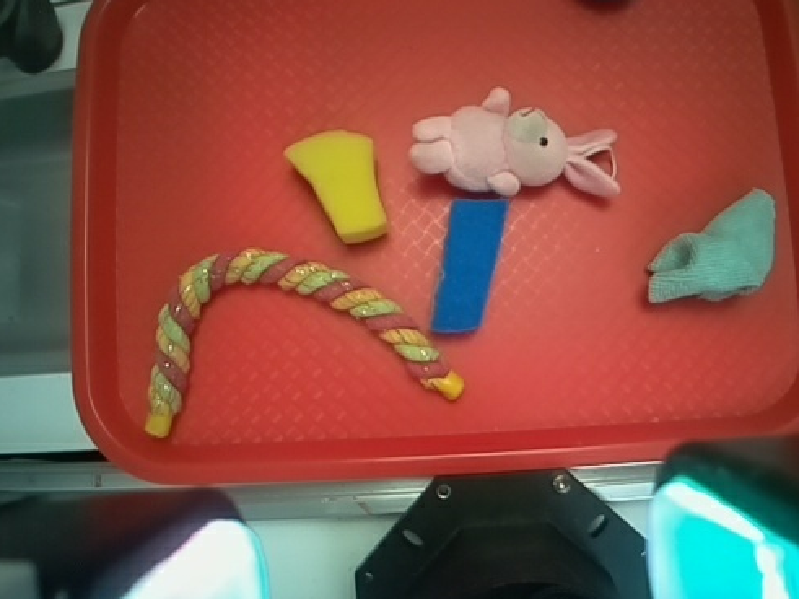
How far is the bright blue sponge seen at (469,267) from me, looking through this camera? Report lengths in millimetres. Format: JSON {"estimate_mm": 287}
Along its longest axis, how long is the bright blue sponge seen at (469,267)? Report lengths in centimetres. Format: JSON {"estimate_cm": 7.3}
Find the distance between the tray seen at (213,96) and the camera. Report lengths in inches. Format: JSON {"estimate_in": 11.7}
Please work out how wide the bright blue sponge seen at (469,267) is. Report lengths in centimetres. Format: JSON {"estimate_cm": 2.9}
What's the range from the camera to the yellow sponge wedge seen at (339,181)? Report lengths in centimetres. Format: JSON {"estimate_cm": 27.8}
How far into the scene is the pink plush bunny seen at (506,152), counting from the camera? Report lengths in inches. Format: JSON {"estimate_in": 10.9}
